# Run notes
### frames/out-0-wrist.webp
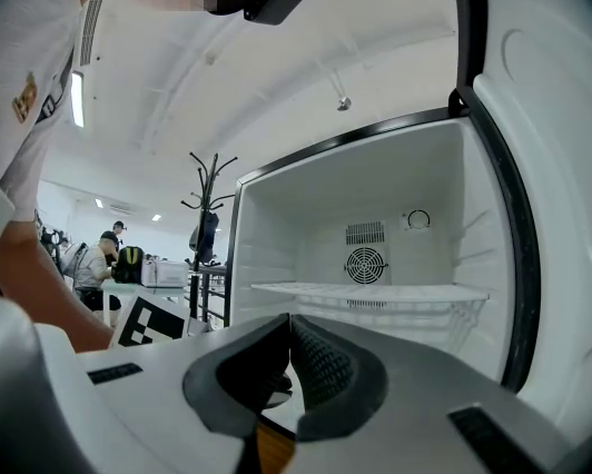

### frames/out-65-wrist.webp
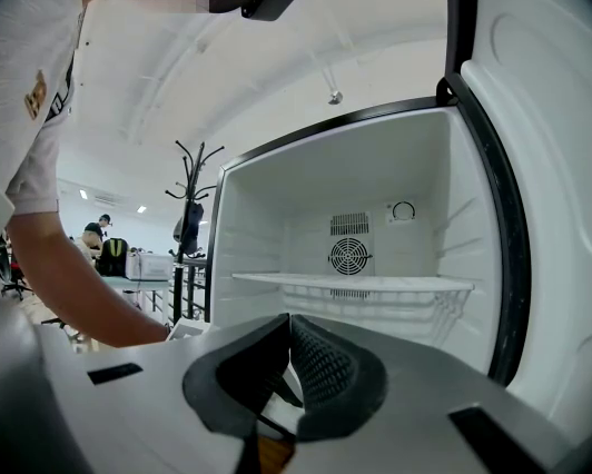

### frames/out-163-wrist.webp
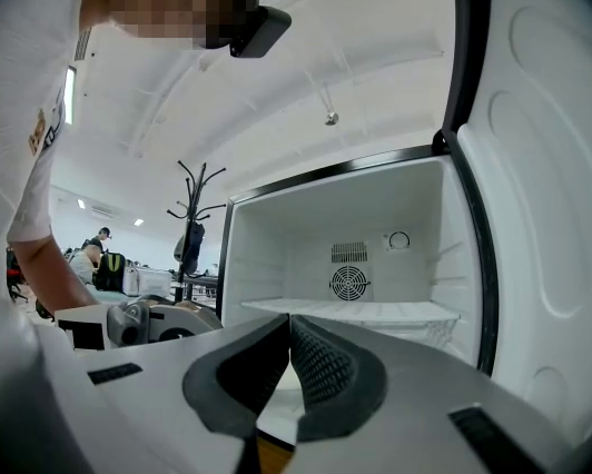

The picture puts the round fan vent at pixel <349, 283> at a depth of 39.0 cm.
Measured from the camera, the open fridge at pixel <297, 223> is 39.7 cm away.
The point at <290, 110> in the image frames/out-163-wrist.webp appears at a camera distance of 251.0 cm.
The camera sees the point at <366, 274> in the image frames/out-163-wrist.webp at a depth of 37.8 cm.
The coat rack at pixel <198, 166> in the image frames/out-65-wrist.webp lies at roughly 93.1 cm from the camera.
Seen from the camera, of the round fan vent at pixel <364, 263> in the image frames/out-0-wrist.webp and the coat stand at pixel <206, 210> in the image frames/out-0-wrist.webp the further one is the coat stand.
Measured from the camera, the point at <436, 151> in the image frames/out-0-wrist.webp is 18.0 cm away.
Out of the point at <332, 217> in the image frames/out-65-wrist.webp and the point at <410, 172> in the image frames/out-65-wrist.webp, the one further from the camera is the point at <332, 217> in the image frames/out-65-wrist.webp.
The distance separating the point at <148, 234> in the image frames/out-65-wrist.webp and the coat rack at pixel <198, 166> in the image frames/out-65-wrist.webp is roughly 475.2 cm.
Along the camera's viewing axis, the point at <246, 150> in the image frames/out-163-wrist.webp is 332.0 cm out.
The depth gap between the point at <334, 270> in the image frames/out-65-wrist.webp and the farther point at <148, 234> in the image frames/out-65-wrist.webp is 354.2 cm.
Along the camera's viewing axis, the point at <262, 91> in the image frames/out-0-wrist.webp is 223.7 cm out.
